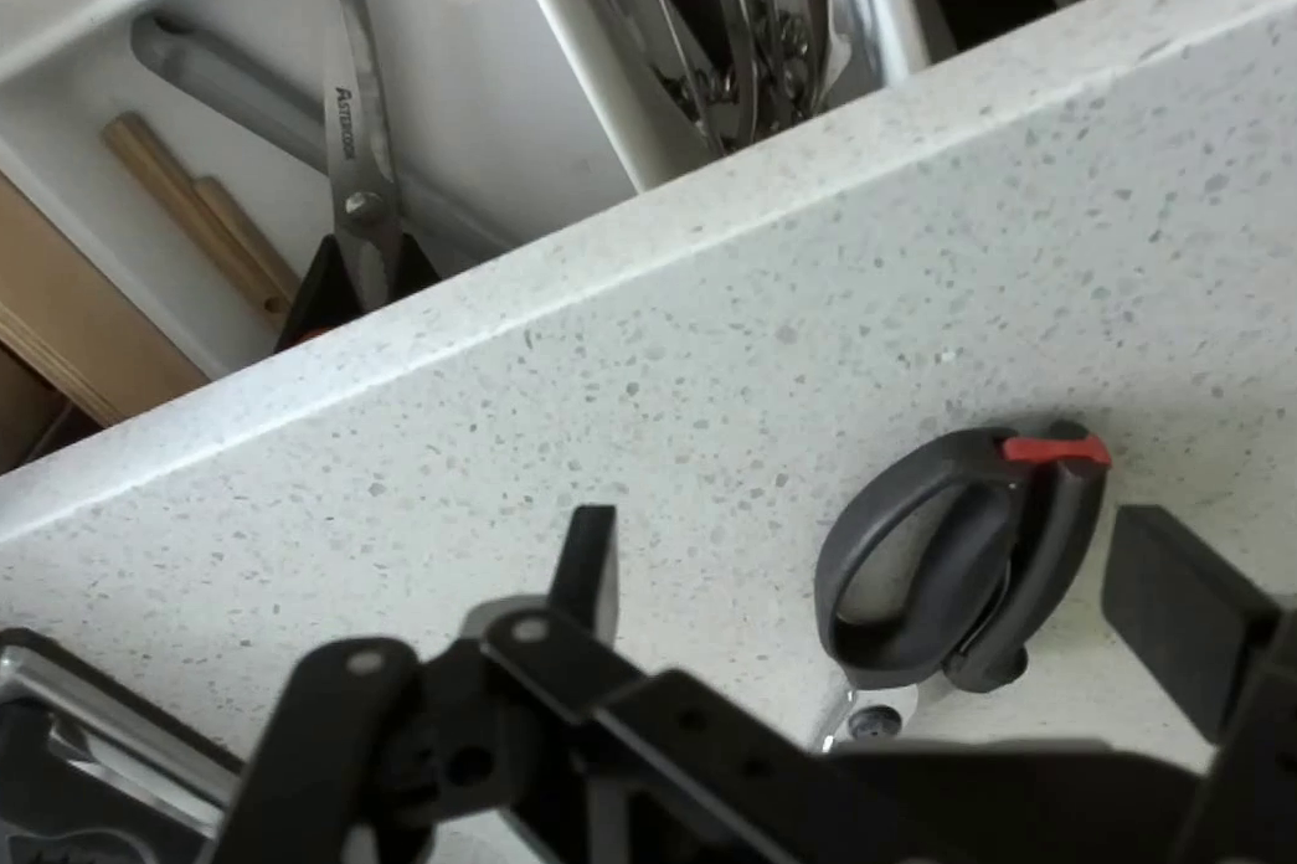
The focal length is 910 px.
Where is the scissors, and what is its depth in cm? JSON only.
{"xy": [372, 268], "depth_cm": 33.9}
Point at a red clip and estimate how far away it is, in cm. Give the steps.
Location: (1040, 451)
Endpoints: (1002, 448), (1107, 450)
Size in pixels = sqrt((1107 - 1002)**2 + (450 - 448)**2) = 105 px
Real size ~ 2.7 cm
Distance from the camera = focal length * real size / size in pixels = 910 * 2.7 / 105 = 23.4 cm
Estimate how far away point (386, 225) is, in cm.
33.3
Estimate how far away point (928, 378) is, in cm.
23.4
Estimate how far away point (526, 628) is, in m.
0.114
